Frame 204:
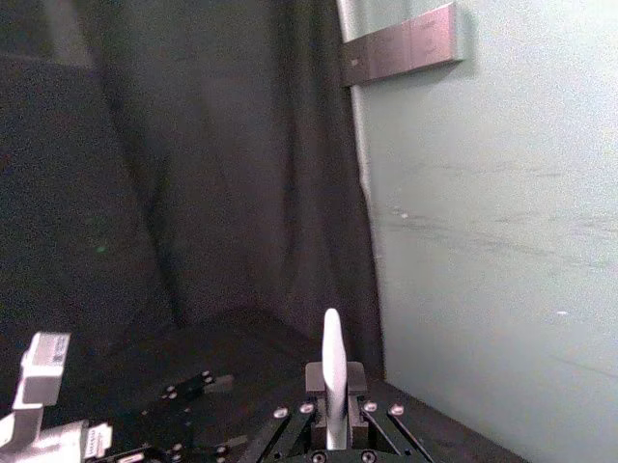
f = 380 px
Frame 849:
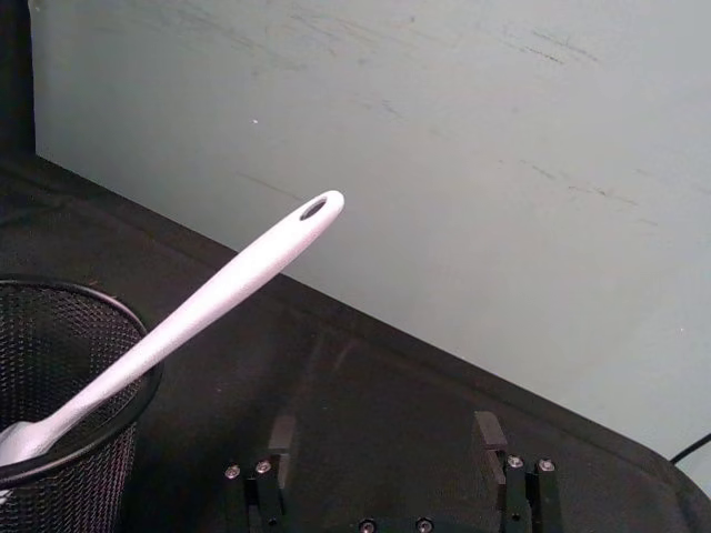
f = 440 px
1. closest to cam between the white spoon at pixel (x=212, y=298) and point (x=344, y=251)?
The white spoon at pixel (x=212, y=298)
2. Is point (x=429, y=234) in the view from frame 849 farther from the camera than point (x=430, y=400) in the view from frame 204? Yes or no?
No
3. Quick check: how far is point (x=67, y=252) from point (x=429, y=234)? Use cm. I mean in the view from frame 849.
Approximately 48.6 centimetres
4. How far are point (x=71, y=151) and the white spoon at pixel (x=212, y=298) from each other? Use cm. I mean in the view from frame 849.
Approximately 84.1 centimetres
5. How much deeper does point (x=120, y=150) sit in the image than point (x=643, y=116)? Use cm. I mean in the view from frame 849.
Approximately 22.9 centimetres
